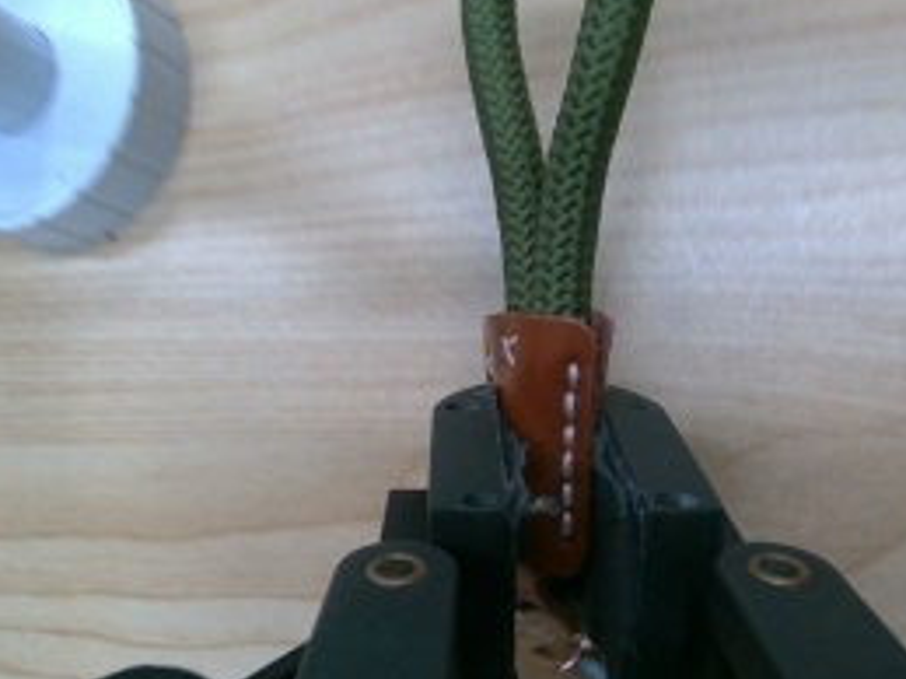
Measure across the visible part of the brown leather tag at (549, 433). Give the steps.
Real span ≈ 3.2 cm
Edge pixels: (549, 316), (549, 575)
Apparent span = 575 - 316 = 259 px
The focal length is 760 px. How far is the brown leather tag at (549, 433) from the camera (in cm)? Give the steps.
Depth = focal length × real span / apparent span = 760 × 3.2 / 259 = 9.4 cm
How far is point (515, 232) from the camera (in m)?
0.092
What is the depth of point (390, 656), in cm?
6.1
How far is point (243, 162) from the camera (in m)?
0.144
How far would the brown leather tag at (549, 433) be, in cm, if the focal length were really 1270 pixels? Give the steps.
Depth = focal length × real span / apparent span = 1270 × 3.2 / 259 = 15.7 cm
